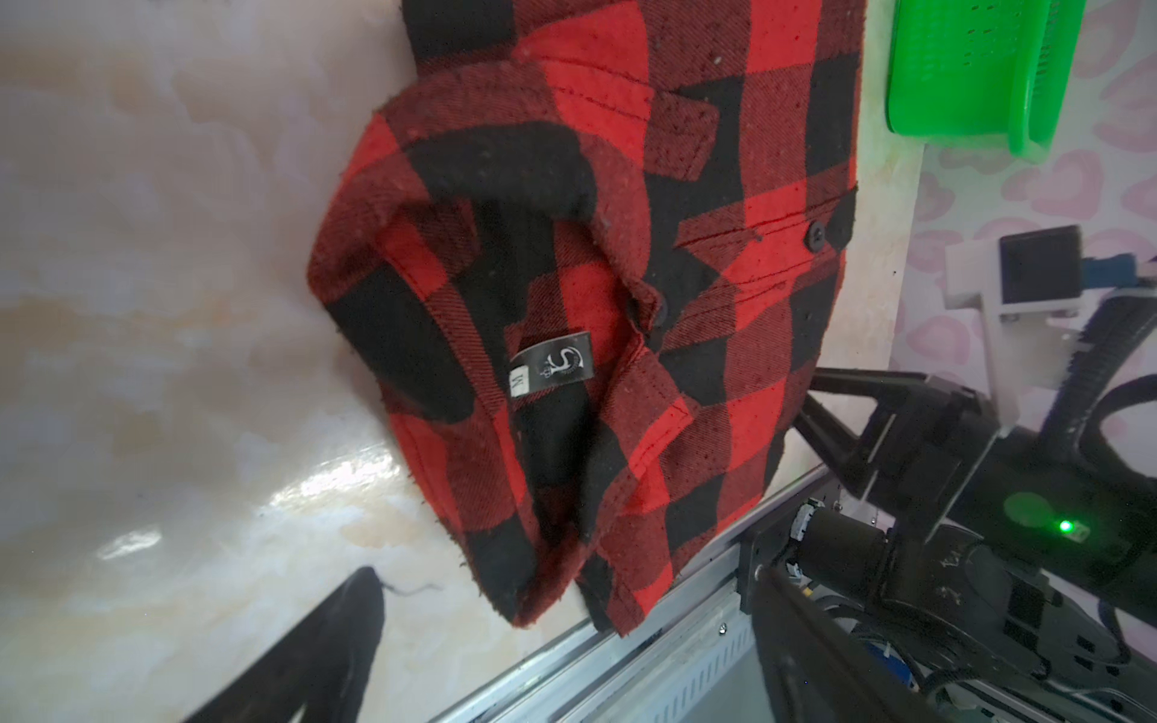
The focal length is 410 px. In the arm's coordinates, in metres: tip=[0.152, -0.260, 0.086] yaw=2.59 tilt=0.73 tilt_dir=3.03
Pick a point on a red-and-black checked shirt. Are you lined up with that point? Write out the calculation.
Red-and-black checked shirt: pixel (604, 174)
Where the gripper would land if lowered straight down: (474, 514)
Gap right in the image ≈ 0.030 m
Gap up in the image ≈ 0.095 m
Image right, in the arm's axes = (cos(yaw), sin(yaw)) = (cos(2.59), sin(2.59)) = (-0.852, 0.524)
Image up, in the arm's axes = (-sin(yaw), cos(yaw)) = (-0.524, -0.852)
Move = gap right × image right + gap up × image up = 0.030 × (-0.852, 0.524) + 0.095 × (-0.524, -0.852) = (-0.075, -0.065) m
New position = tip + move = (0.152, -0.260) + (-0.075, -0.065) = (0.077, -0.325) m
Length of the move = √((-0.075)² + (-0.065)²) = 0.099 m
Lined up (within 0.02 m)? 0.099 ≥ 0.02, so no
